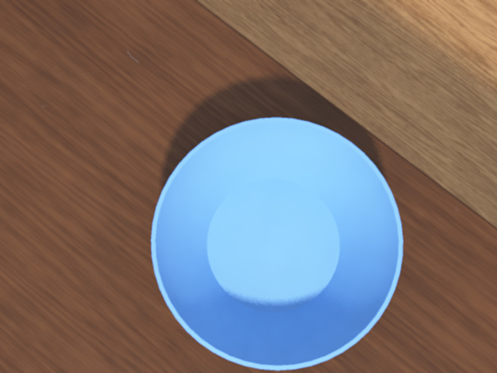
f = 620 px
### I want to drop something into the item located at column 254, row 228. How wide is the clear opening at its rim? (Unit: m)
0.146

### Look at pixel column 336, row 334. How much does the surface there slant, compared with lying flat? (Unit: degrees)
62

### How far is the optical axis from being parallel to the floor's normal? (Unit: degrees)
8

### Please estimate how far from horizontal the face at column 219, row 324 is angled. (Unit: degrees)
59

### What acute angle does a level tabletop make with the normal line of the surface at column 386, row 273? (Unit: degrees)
25

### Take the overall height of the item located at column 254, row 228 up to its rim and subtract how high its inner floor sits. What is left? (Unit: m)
0.047

